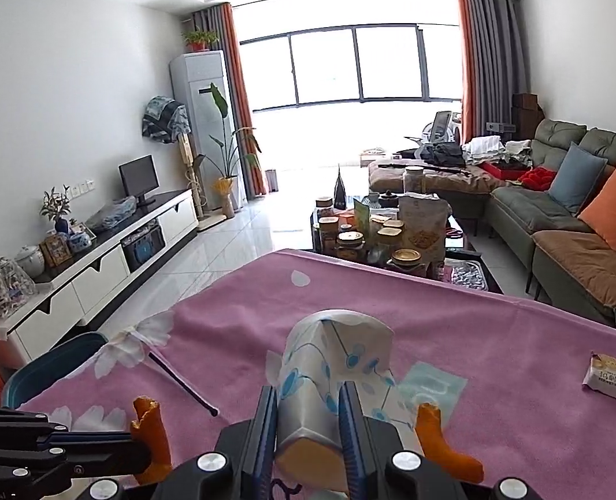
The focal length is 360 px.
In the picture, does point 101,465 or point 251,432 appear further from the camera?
point 101,465

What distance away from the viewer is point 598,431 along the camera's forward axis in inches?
6.51

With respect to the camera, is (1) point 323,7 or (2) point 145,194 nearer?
(2) point 145,194

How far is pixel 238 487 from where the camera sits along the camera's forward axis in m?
0.071

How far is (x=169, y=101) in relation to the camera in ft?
9.444

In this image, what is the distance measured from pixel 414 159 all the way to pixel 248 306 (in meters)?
2.964

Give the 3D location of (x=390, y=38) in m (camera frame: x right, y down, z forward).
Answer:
(1.088, -2.917, 4.128)

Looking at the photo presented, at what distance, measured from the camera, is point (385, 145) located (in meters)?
4.651

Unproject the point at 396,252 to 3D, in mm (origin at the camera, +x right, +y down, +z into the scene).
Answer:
(257, 2, 1012)

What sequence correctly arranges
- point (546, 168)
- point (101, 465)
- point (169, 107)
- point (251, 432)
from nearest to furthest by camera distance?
point (251, 432) → point (101, 465) → point (546, 168) → point (169, 107)

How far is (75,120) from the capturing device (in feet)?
6.550

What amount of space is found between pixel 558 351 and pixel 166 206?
2683mm

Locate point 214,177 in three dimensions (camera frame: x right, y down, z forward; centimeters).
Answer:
(-90.2, -72.8, 335.9)

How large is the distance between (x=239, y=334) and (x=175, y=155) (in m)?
3.274

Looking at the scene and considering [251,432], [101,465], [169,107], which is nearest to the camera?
[251,432]

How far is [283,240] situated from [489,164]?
168.7cm

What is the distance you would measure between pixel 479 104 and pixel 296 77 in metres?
2.592

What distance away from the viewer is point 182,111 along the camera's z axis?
9.611 ft

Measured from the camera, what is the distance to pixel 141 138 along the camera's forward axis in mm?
2755

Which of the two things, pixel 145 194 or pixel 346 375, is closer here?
pixel 346 375

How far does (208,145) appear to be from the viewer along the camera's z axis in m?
3.246

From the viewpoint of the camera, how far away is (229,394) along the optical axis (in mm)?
255

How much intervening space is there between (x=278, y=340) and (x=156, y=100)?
322.8 cm
